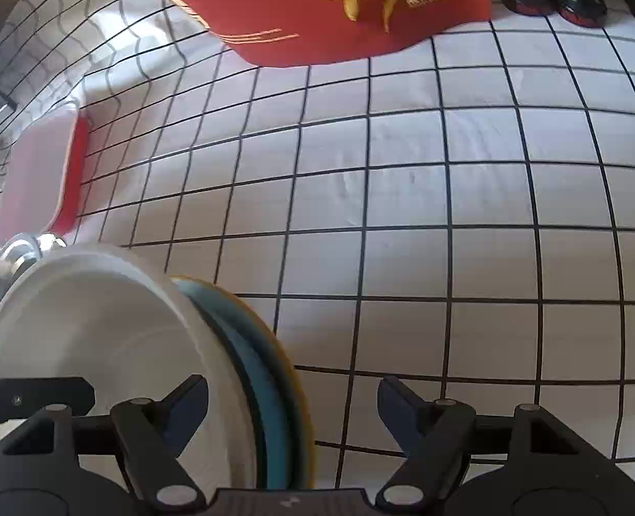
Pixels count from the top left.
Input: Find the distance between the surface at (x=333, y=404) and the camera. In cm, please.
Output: 18.6 centimeters
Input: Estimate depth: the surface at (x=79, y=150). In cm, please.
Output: 35.0 centimeters
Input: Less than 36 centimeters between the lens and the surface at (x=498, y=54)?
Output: Yes
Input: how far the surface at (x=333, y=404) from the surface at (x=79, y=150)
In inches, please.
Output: 14.5 inches
